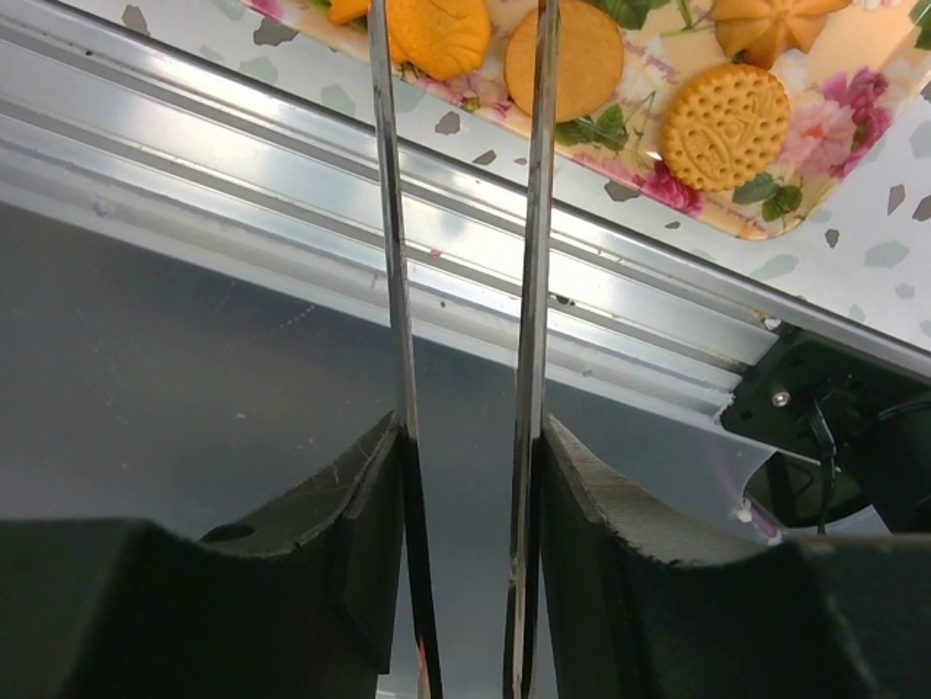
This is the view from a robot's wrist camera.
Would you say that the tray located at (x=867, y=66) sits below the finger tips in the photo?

no

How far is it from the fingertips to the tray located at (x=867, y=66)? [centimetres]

20.8 cm

